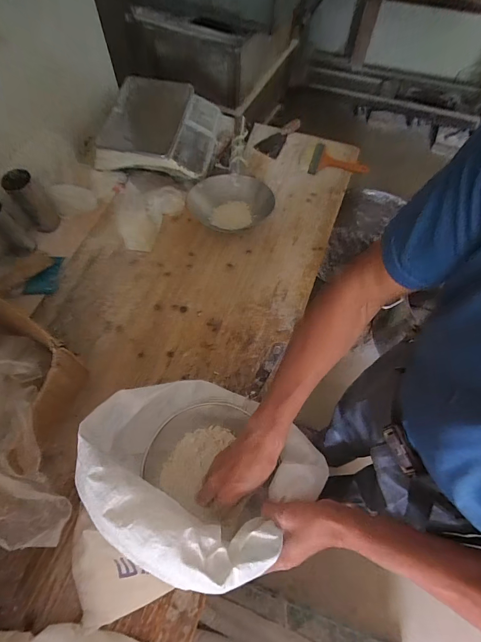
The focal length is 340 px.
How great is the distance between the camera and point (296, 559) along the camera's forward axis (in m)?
0.41

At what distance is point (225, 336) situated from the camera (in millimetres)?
837

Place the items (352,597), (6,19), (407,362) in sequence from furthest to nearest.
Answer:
(352,597), (6,19), (407,362)

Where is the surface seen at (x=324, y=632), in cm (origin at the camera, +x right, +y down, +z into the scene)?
(27.2, 101.8, 102.1)

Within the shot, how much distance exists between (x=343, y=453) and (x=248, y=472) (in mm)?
916

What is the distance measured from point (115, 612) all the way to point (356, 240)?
151.2 cm

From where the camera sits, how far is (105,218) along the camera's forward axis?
3.399 ft

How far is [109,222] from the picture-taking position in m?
1.04

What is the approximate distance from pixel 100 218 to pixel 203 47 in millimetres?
1045

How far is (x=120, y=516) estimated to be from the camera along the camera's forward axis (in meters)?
0.40

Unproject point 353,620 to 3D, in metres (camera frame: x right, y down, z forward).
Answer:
(0.379, 1.008, 1.057)

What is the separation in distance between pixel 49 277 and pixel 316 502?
856mm

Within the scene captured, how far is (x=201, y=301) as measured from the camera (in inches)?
34.80

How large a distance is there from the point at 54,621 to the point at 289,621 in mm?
833

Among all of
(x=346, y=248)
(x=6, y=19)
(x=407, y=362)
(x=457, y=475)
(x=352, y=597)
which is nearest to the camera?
(x=457, y=475)

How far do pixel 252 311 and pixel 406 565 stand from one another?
2.000 ft

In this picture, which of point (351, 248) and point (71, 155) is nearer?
point (71, 155)

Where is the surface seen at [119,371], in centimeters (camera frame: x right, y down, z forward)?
(-28.3, 12.1, 75.9)

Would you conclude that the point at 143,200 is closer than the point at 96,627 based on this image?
No

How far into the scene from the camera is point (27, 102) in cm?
105.5

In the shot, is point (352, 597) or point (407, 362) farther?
point (352, 597)

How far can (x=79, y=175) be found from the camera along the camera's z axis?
3.388ft

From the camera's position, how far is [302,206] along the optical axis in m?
1.07
